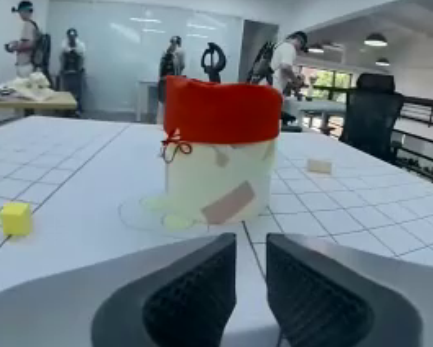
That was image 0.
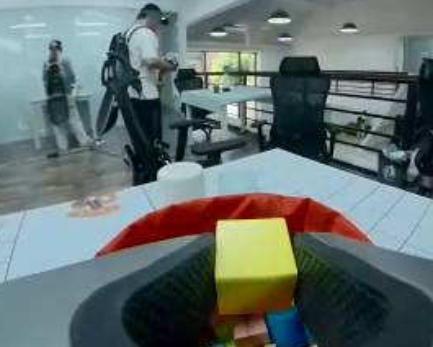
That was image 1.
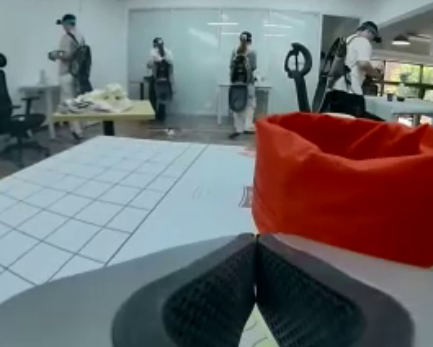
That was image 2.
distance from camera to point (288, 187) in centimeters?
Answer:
15.4 cm
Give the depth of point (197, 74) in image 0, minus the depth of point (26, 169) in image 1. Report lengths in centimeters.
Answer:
215.7 cm
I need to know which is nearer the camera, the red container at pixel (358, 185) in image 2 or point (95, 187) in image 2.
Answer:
the red container at pixel (358, 185) in image 2
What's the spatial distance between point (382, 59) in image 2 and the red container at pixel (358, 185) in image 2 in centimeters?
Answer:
595.4 cm
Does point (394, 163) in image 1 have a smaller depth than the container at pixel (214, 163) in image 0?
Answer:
no
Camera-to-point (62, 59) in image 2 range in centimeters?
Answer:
287.4 cm
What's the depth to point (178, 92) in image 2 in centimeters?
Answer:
523.7 cm
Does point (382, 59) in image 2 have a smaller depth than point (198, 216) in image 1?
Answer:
no
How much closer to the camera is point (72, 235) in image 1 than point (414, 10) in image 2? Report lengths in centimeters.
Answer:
202.5 cm
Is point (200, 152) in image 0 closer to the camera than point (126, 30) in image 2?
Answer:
yes
